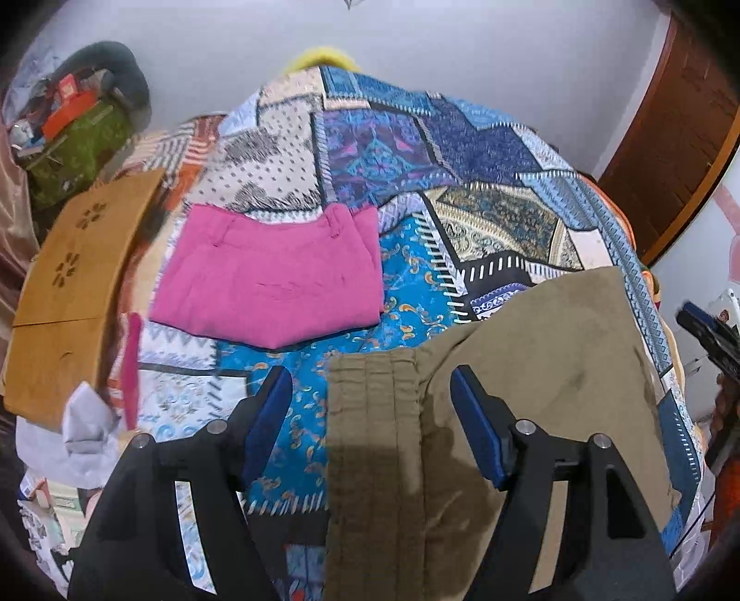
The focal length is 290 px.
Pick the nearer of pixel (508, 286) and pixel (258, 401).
pixel (258, 401)

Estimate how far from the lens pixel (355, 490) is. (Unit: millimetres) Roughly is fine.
118 mm

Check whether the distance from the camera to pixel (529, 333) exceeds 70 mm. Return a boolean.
true

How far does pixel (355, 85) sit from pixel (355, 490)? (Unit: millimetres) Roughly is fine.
638 mm

